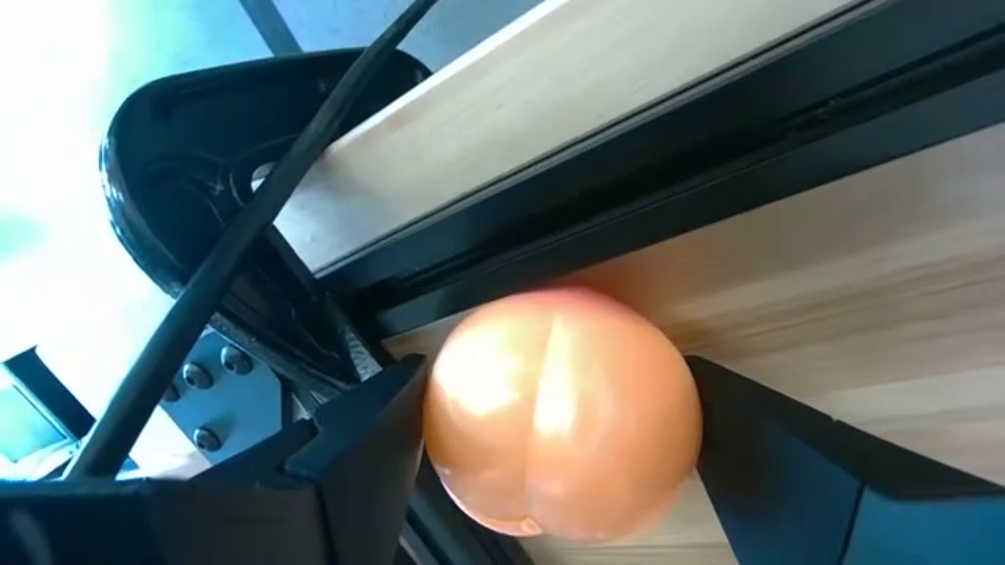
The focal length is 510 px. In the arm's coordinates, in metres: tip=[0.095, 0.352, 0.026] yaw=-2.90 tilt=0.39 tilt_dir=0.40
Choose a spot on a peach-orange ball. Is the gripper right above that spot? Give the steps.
Peach-orange ball: pixel (561, 411)
Going straight down, the gripper lands at: (553, 376)
Offset right in the picture ≈ 0.008 m
Offset up in the picture ≈ 0.007 m, ignoring height (the point only appears below the landing spot because of the viewpoint)
Picture right, in the arm's axes = (cos(yaw), sin(yaw)) = (cos(-2.90), sin(-2.90)) = (-0.971, -0.239)
Picture up, in the arm's axes = (-sin(yaw), cos(yaw)) = (0.239, -0.971)
Move = offset right * picture right + offset up * picture up = 0.008 * (-0.971, -0.239) + 0.007 * (0.239, -0.971) = (-0.006, -0.009) m
Target = tip + move = (0.095, 0.352) + (-0.006, -0.009) = (0.089, 0.343) m
Length of the move = sqrt((-0.006)^2 + (-0.009)^2) = 0.011 m
Lined up (within 0.02 m)? 0.011 < 0.02, so yes
